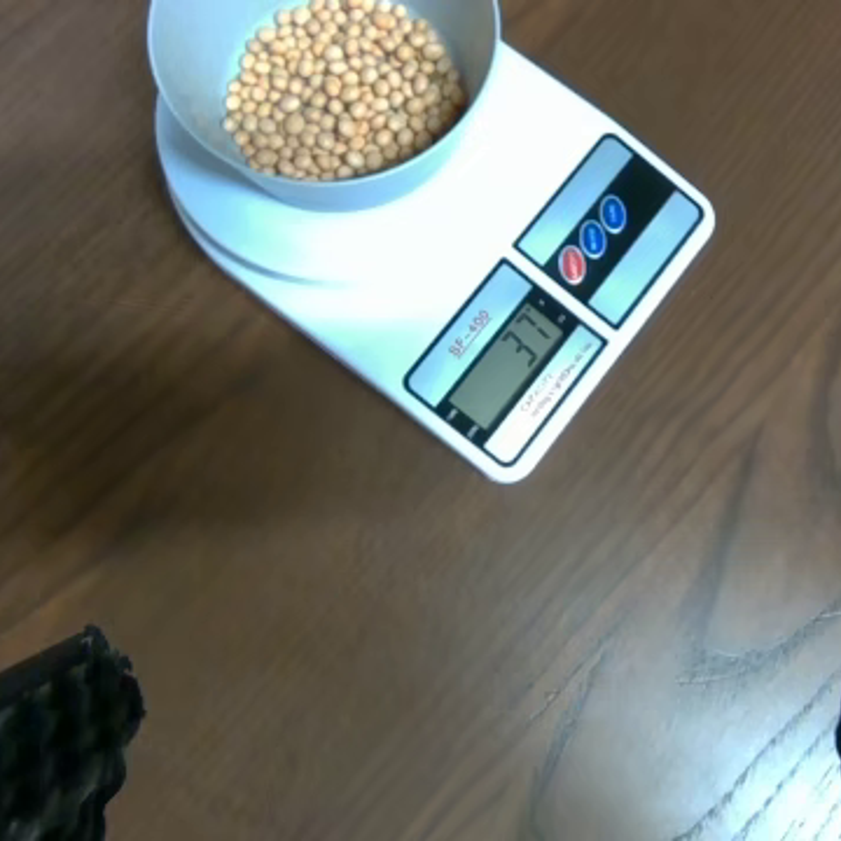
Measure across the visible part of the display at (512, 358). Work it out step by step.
Real size ≈ 5.1 cm
Edge pixels: (468, 415), (545, 318)
Size in the image = sqrt((545 - 468)^2 + (415 - 318)^2) = 124 px
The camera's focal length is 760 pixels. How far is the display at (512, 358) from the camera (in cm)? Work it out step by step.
Depth = focal length * real size / size in the image = 760 * 5.1 / 124 = 31.3 cm
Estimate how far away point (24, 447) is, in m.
0.308
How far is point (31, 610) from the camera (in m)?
0.297
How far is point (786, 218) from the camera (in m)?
0.345
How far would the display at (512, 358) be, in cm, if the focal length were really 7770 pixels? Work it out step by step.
Depth = focal length * real size / size in the image = 7770 * 5.1 / 124 = 319.6 cm
